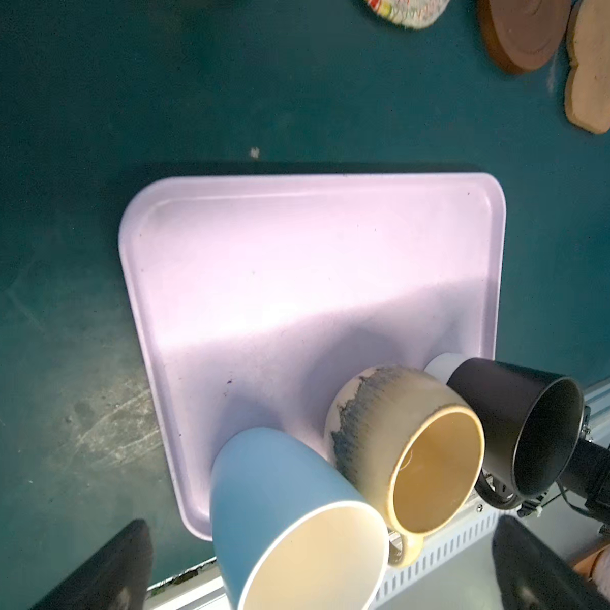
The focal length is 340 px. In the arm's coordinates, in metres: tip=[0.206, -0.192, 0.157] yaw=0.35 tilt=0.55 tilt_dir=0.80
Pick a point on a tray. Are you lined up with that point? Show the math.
Tray: at (295, 280)
Spot straight below the gripper: (207, 372)
Error right in the picture ≈ 0.061 m
Error up in the picture ≈ 0.051 m
Picture right, in the arm's axes = (cos(yaw), sin(yaw)) = (cos(0.35), sin(0.35)) = (0.939, 0.343)
Picture up, in the arm's axes = (-sin(yaw), cos(yaw)) = (-0.343, 0.939)
Move = error right · picture right + error up · picture up = 0.061 · (0.939, 0.343) + 0.051 · (-0.343, 0.939) = (0.040, 0.069) m
Target = tip + move = (0.206, -0.192) + (0.040, 0.069) = (0.246, -0.123) m
Length of the move = √(0.040² + 0.069²) = 0.080 m
Lined up (within 0.02 m)? 0.080 ≥ 0.02, so no
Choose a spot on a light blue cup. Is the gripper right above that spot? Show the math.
Light blue cup: at (295, 500)
Spot straight below the gripper: (207, 372)
Error right in the picture ≈ 0.020 m
Error up in the picture ≈ -0.036 m
Picture right, in the arm's axes = (cos(yaw), sin(yaw)) = (cos(0.35), sin(0.35)) = (0.939, 0.343)
Picture up, in the arm's axes = (-sin(yaw), cos(yaw)) = (-0.343, 0.939)
Move = error right · picture right + error up · picture up = 0.020 · (0.939, 0.343) + (-0.036) · (-0.343, 0.939) = (0.031, -0.027) m
Target = tip + move = (0.206, -0.192) + (0.031, -0.027) = (0.237, -0.219) m
Length of the move = √(0.031² + (-0.027)²) = 0.041 m
Lined up (within 0.02 m)? 0.041 ≥ 0.02, so no
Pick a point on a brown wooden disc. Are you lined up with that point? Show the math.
Brown wooden disc: at (522, 26)
Spot straight below the gripper: (207, 372)
Error right in the picture ≈ 0.257 m
Error up in the picture ≈ 0.232 m
Picture right, in the arm's axes = (cos(yaw), sin(yaw)) = (cos(0.35), sin(0.35)) = (0.939, 0.343)
Picture up, in the arm's axes = (-sin(yaw), cos(yaw)) = (-0.343, 0.939)
Move = error right · picture right + error up · picture up = 0.257 · (0.939, 0.343) + 0.232 · (-0.343, 0.939) = (0.162, 0.306) m
Target = tip + move = (0.206, -0.192) + (0.162, 0.306) = (0.368, 0.114) m
Length of the move = √(0.162² + 0.306²) = 0.346 m
Lined up (within 0.02 m)? 0.346 ≥ 0.02, so no
